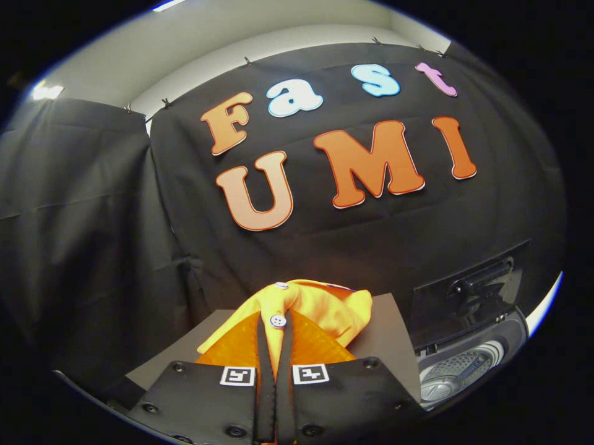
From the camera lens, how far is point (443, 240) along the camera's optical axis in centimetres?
64.3

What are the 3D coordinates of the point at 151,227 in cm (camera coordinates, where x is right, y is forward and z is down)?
(-61.2, 68.4, 2.0)

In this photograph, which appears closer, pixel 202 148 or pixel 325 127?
pixel 325 127

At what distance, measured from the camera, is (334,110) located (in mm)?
669

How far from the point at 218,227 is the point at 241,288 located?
336 mm

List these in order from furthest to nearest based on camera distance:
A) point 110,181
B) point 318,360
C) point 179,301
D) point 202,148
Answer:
point 202,148, point 179,301, point 110,181, point 318,360

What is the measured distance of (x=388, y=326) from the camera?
254 millimetres

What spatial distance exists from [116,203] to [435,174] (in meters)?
1.27

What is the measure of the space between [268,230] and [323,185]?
288 millimetres

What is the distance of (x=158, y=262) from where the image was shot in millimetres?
669

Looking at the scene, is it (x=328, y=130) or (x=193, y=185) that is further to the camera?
(x=193, y=185)

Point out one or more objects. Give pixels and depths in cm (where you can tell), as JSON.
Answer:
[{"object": "grey table", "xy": [387, 337], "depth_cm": 22.8}, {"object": "yellow garment", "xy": [319, 309]}, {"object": "washing machine", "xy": [461, 367]}]

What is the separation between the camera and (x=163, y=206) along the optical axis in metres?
0.75

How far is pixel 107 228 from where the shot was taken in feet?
1.57

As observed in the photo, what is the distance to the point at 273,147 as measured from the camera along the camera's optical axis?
724mm

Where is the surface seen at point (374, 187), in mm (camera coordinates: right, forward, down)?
(282, 678, -145)

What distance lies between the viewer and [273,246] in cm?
77.7

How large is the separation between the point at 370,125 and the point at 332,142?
7.17 inches
